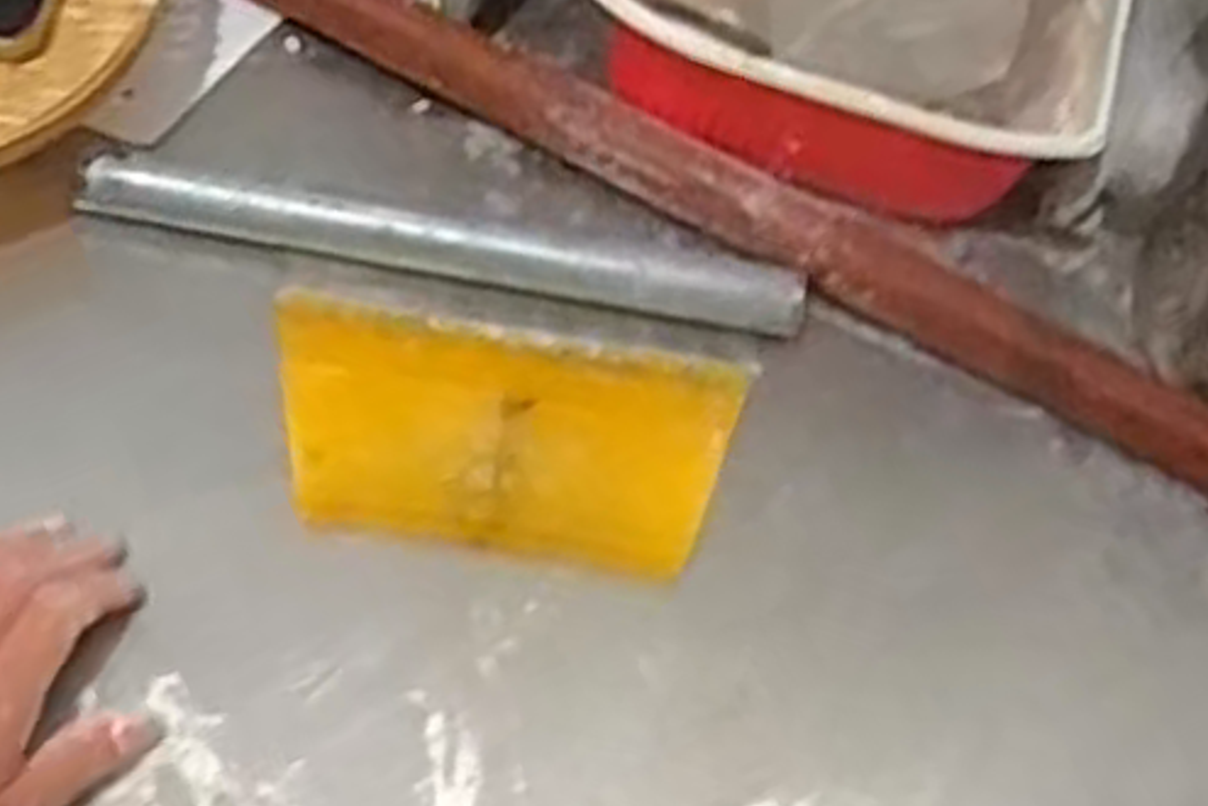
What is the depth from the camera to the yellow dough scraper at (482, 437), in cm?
63.0
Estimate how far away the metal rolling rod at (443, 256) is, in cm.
65.7
